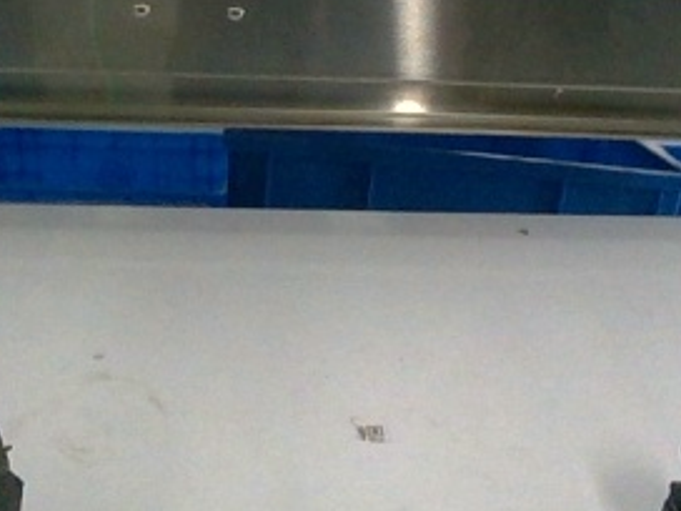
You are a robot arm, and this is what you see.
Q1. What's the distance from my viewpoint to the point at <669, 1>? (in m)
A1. 0.590 m.

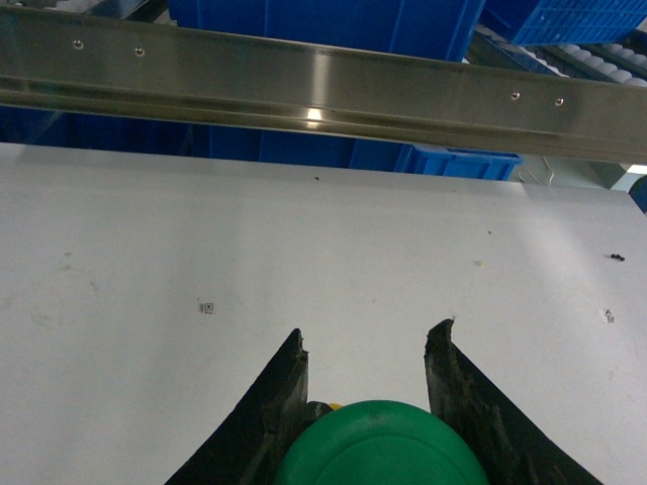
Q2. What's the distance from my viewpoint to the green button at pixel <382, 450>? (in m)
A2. 0.070 m.

